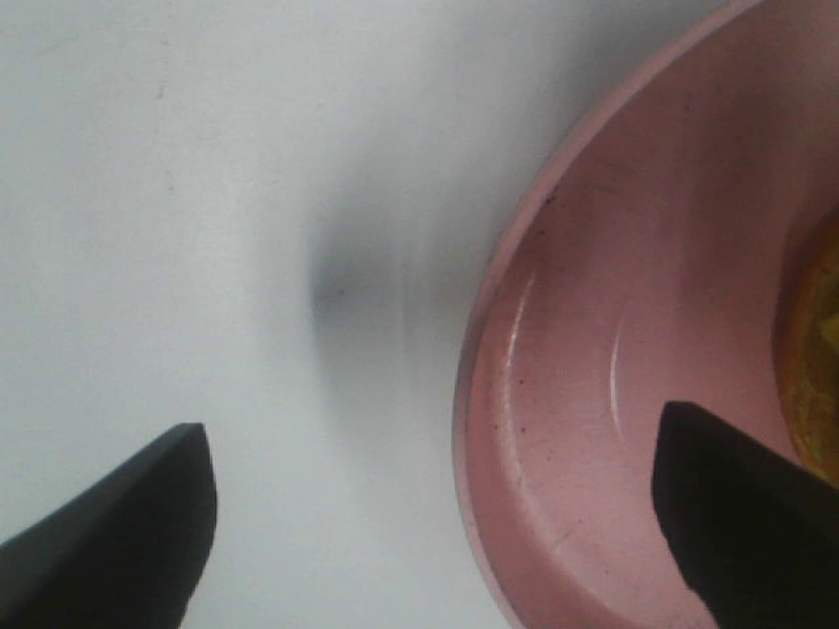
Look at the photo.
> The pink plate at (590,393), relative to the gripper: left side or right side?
It's right for the pink plate at (590,393).
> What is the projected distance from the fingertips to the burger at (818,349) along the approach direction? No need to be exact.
4 centimeters.
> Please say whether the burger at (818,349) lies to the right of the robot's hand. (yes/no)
Yes.
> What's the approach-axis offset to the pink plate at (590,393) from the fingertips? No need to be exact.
The pink plate at (590,393) is 5 centimeters ahead.
